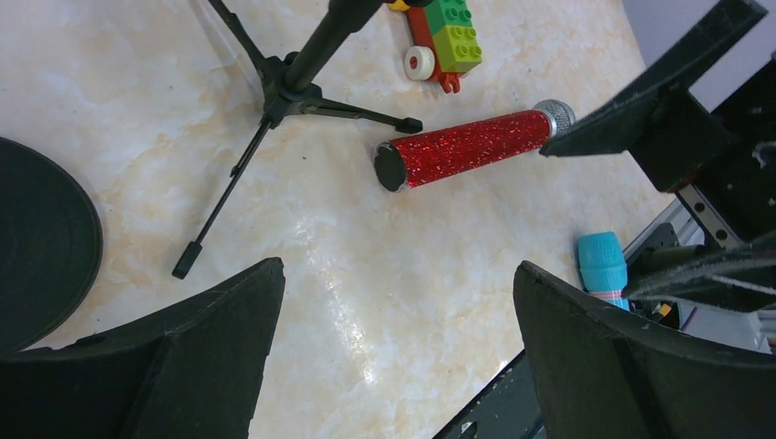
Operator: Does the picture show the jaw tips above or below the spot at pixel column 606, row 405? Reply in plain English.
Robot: The jaw tips appear above the spot at pixel column 606, row 405 in the picture.
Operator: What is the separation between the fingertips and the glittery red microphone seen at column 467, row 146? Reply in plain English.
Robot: That's about 20.2 cm.
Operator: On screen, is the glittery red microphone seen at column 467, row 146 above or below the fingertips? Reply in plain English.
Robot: The glittery red microphone seen at column 467, row 146 appears above the fingertips in the image.
